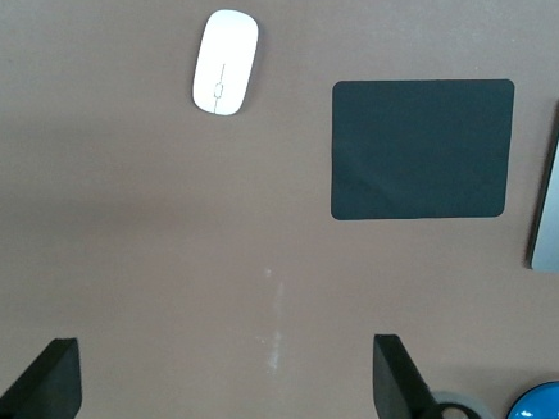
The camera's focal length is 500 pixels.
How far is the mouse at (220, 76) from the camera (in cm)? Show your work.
True size ≈ 11.6 cm
Opposite edges: (212, 113), (236, 10)
Size in the image = sqrt((236 - 212)^2 + (113 - 10)^2) = 106 px
Depth = focal length * true size / size in the image = 500 * 11.6 / 106 = 54.7 cm
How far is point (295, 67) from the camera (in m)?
0.555
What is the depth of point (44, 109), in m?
0.559
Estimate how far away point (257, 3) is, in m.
0.541
